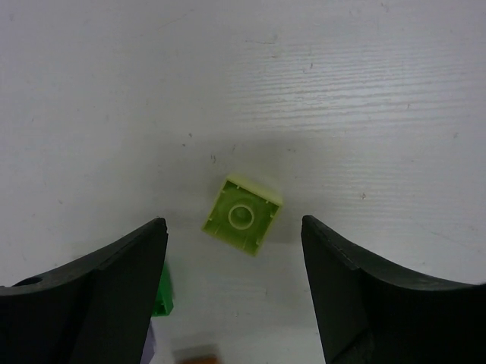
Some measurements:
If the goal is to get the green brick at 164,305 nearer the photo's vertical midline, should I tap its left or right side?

Left.

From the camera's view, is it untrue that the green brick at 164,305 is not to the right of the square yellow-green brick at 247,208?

No.

